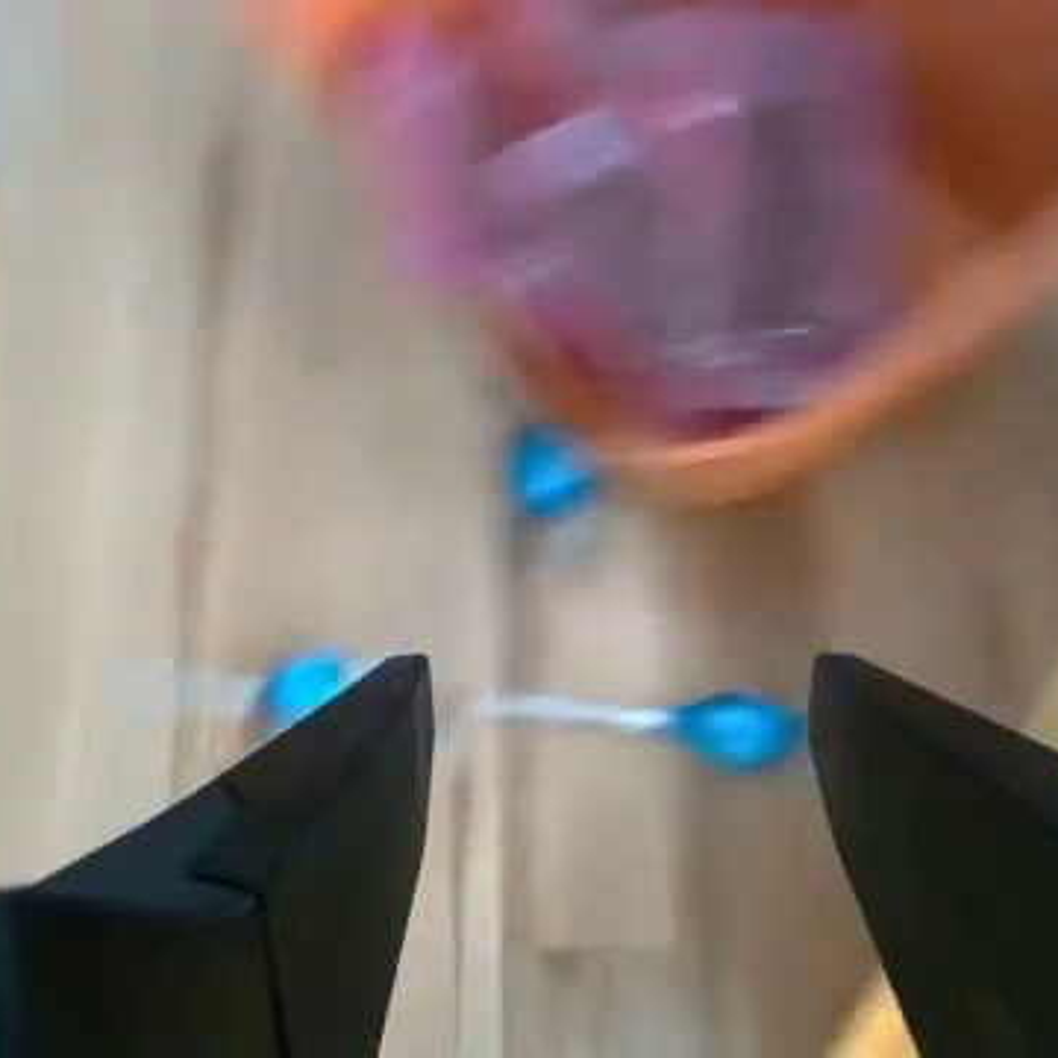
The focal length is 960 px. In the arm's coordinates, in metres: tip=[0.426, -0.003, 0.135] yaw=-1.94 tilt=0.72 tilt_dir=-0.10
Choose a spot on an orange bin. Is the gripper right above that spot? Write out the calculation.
Orange bin: pixel (1033, 74)
Going straight down, the gripper lands at: (712, 780)
Gap right in the picture ≈ 0.082 m
Gap up in the picture ≈ 0.150 m
Picture right, in the arm's axes = (cos(yaw), sin(yaw)) = (cos(-1.94), sin(-1.94)) = (-0.361, -0.933)
Picture up, in the arm's axes = (-sin(yaw), cos(yaw)) = (0.933, -0.361)
Move = gap right × picture right + gap up × picture up = 0.082 × (-0.361, -0.933) + 0.150 × (0.933, -0.361) = (0.110, -0.131) m
New position = tip + move = (0.426, -0.003) + (0.110, -0.131) = (0.536, -0.134) m
Length of the move = √(0.110² + (-0.131)²) = 0.171 m
Lined up (within 0.02 m)? 0.171 ≥ 0.02, so no
